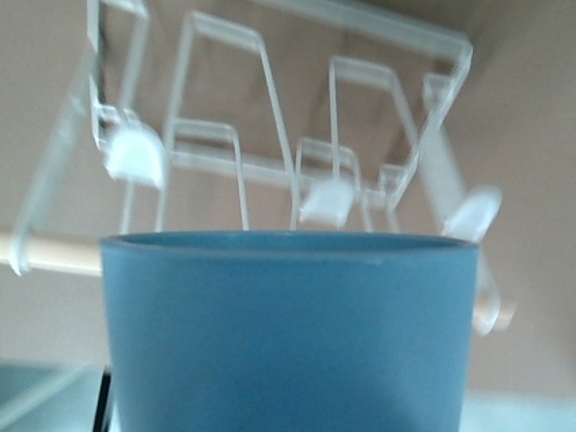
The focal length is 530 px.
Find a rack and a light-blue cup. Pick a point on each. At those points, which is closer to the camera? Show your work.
Rack: at (224, 141), depth ≈ 37.6 cm
Light-blue cup: at (292, 424), depth ≈ 8.3 cm
Depths: 8.3 < 37.6
Answer: light-blue cup
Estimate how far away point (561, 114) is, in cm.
39.4
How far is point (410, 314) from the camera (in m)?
0.08
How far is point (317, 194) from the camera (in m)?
0.22
